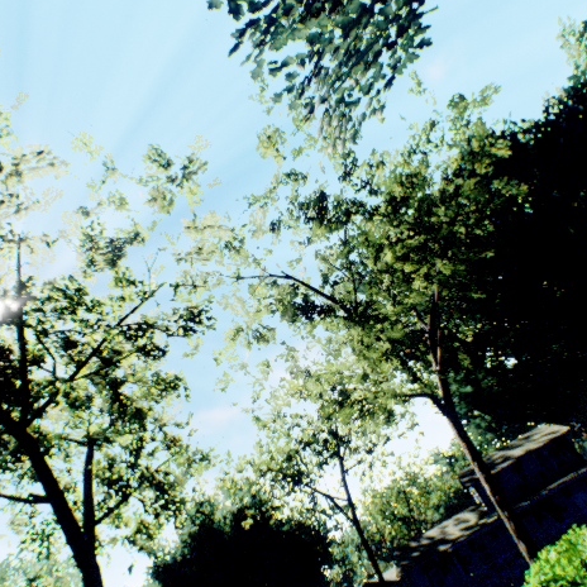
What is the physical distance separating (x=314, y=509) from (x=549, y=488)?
27913 mm

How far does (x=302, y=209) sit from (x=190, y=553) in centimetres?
5572

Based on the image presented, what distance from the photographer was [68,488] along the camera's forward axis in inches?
547

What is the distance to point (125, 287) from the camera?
1608cm

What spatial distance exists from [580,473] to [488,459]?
1078 cm

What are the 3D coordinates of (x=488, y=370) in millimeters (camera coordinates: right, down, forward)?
(15643, 6182, 31026)

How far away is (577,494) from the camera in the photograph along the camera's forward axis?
3473 centimetres

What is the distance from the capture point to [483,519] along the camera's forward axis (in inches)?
1383

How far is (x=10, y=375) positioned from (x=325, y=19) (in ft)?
55.9

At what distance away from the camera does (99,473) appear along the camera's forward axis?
16575mm

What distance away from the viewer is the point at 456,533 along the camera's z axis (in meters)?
37.2

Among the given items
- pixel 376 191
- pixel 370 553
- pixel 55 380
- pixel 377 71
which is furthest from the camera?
pixel 370 553

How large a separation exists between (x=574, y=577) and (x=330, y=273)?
15.4 m

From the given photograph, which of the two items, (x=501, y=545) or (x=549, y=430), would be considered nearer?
(x=501, y=545)

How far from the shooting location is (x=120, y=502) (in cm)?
1520

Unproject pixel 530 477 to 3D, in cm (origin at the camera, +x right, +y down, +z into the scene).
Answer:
(2297, 1784, 3667)

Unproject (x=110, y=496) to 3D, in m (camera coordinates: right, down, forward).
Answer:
(-7.29, 8.22, 16.17)

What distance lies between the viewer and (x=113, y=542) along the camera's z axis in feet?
58.5

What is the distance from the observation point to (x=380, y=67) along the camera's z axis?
10.1 m

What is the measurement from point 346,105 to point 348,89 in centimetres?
37

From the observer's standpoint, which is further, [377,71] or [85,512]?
[85,512]

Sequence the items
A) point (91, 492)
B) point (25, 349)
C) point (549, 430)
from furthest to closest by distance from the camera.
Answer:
point (549, 430)
point (91, 492)
point (25, 349)

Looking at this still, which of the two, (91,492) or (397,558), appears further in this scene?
(397,558)
